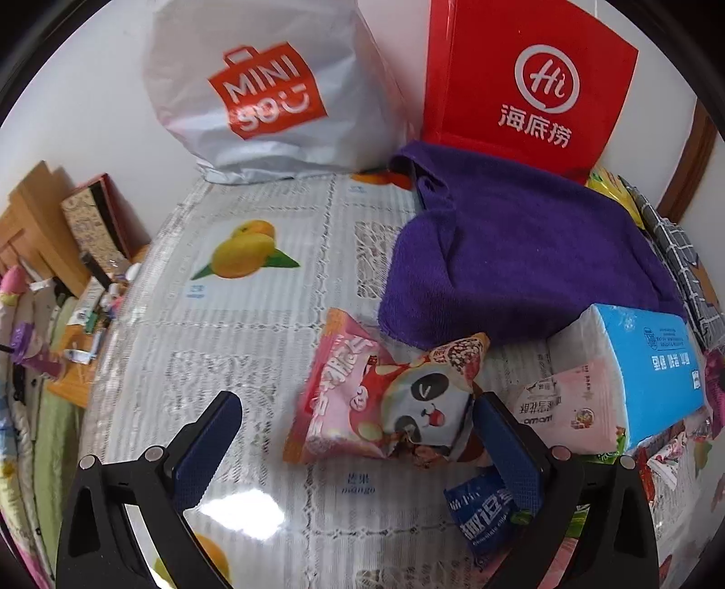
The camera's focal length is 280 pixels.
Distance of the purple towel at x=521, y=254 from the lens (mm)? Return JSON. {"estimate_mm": 210}
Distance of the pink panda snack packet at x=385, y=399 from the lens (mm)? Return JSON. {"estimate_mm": 105}
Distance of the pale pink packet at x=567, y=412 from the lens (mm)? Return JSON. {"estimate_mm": 90}
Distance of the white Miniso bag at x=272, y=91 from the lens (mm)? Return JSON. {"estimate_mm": 177}
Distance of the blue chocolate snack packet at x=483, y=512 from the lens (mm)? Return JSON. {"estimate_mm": 90}
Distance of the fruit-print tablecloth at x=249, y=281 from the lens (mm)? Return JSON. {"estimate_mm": 192}
